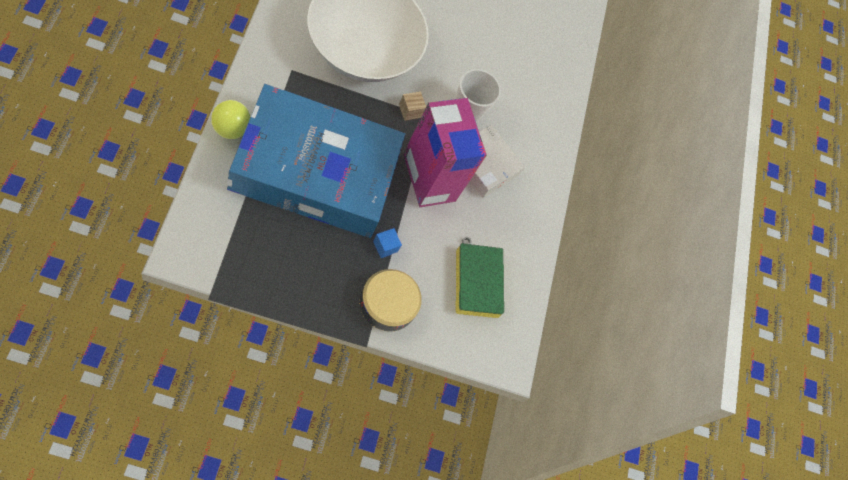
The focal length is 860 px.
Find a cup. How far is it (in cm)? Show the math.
Location: (479, 91)
Edges: (462, 76), (491, 105)
Size in the image = √((491 − 462)² + (105 − 76)²) = 41 px
Physical size ≈ 6.6 cm
Distance = focal length × physical size ÷ size in the image = 860 × 6.6 ÷ 41 = 138.4 cm
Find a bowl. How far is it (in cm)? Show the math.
Location: (368, 36)
Edges: (312, 41), (427, 41)
Size in the image = 427 − 312 = 115 px
Physical size ≈ 18.2 cm
Distance = focal length × physical size ÷ size in the image = 860 × 18.2 ÷ 115 = 136.1 cm
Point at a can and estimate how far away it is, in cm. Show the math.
Location: (390, 300)
Edges: (377, 327), (404, 273)
Size in the image = √((404 − 377)² + (327 − 273)²) = 60 px
Physical size ≈ 8.7 cm
Distance = focal length × physical size ÷ size in the image = 860 × 8.7 ÷ 60 = 124.7 cm
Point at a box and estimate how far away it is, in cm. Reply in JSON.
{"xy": [444, 152], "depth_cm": 118.3}
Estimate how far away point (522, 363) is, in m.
1.26
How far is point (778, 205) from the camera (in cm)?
249.5
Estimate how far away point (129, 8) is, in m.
2.21
